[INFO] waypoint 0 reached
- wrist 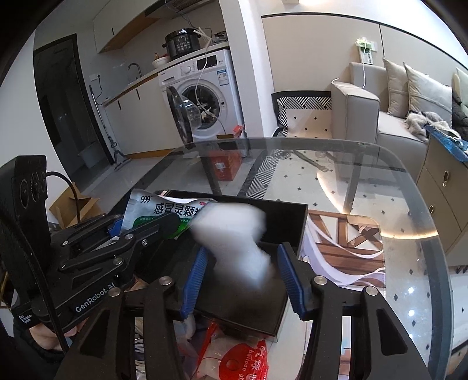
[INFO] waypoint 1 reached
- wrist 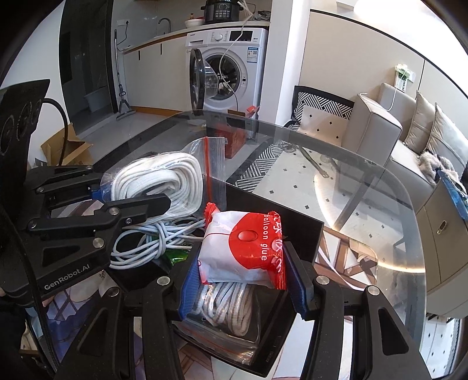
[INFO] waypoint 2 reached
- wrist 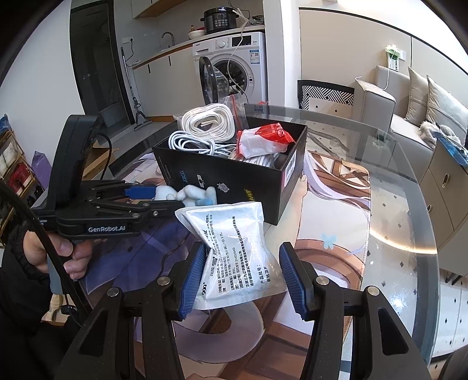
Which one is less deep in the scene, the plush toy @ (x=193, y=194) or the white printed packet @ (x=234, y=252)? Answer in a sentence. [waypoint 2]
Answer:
In the depth comparison of the plush toy @ (x=193, y=194) and the white printed packet @ (x=234, y=252), the closer one is the white printed packet.
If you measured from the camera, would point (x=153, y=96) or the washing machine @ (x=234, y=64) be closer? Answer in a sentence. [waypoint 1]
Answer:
Comparing point (x=153, y=96) with the washing machine @ (x=234, y=64), the nearer to the camera is the washing machine @ (x=234, y=64).
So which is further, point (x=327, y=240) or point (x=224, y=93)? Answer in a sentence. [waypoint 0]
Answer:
In terms of distance to the camera, between point (x=327, y=240) and point (x=224, y=93) the larger belongs to point (x=224, y=93).
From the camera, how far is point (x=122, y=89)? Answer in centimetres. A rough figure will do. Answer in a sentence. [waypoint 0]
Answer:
The camera depth at point (x=122, y=89) is 127 centimeters.
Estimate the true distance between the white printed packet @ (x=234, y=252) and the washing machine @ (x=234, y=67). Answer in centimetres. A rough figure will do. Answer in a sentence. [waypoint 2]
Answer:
A string stretched from the white printed packet @ (x=234, y=252) to the washing machine @ (x=234, y=67) would measure 137 centimeters.
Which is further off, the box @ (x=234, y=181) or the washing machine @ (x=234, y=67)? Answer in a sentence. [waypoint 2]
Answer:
Between the washing machine @ (x=234, y=67) and the box @ (x=234, y=181), the one that lies farther from the camera is the washing machine.
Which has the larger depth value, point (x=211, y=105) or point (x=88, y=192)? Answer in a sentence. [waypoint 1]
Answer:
Seen from the camera, of point (x=211, y=105) and point (x=88, y=192) the further one is point (x=211, y=105).
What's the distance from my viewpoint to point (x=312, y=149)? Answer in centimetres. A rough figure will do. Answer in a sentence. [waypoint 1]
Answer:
From where the picture was taken, point (x=312, y=149) is about 41 centimeters away.
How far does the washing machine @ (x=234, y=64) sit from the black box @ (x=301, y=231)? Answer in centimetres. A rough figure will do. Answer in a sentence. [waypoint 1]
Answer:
The direct distance between the black box @ (x=301, y=231) and the washing machine @ (x=234, y=64) works out to 119 centimeters.
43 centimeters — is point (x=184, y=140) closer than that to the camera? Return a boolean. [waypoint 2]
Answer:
true
